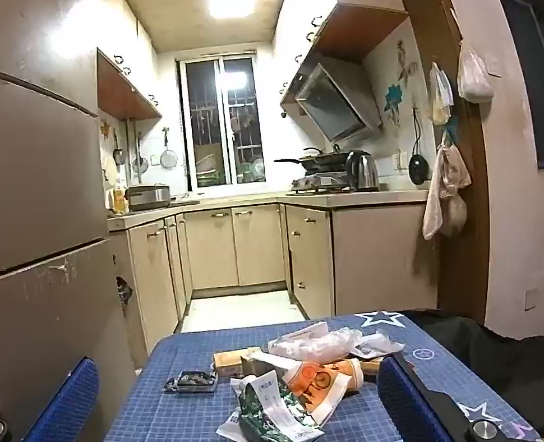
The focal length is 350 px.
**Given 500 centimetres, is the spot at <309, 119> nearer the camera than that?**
yes

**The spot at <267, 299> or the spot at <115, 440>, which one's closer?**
spot at <115, 440>

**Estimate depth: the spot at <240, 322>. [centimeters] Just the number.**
220.9

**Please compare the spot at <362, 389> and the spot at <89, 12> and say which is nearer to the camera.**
spot at <362, 389>

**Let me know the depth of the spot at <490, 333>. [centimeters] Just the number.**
108.3

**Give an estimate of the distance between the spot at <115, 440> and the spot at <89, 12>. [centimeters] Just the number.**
105.3

